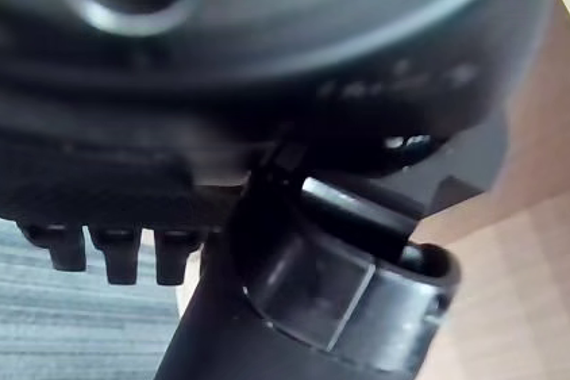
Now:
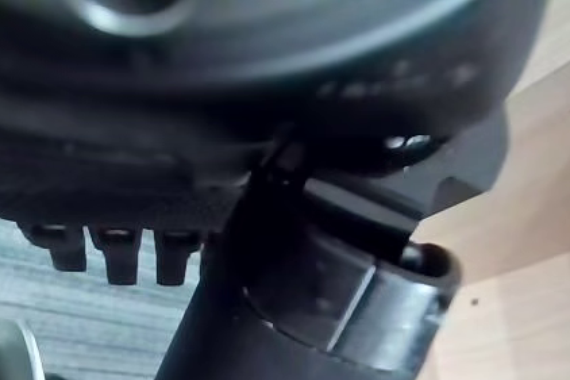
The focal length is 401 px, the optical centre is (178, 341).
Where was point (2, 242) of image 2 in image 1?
out of view
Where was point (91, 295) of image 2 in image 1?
[4, 328]
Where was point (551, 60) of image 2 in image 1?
hidden
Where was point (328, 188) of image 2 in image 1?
moved
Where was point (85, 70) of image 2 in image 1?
on the gripper
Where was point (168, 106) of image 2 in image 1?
on the gripper
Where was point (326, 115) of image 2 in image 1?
on the gripper
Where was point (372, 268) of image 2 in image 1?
on the gripper
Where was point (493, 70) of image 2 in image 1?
on the gripper
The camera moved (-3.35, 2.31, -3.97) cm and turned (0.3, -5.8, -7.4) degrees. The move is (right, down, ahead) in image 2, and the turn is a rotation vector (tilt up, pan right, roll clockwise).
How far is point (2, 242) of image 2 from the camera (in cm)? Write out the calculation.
In image 1: out of view, so can't triangulate
Estimated depth ≈ 46.3 cm
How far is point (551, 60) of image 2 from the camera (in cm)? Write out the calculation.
In image 1: hidden, so can't triangulate
Estimated depth ≈ 27.9 cm
